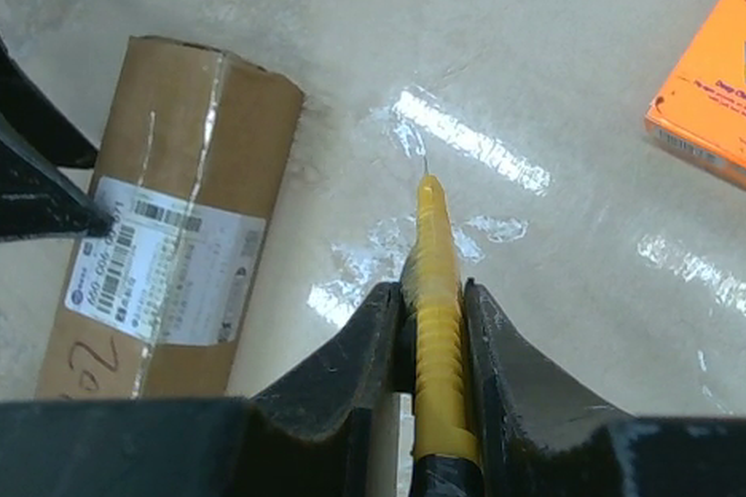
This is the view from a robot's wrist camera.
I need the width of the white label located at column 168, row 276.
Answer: 9.2 centimetres
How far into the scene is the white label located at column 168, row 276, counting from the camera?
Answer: 32.1 centimetres
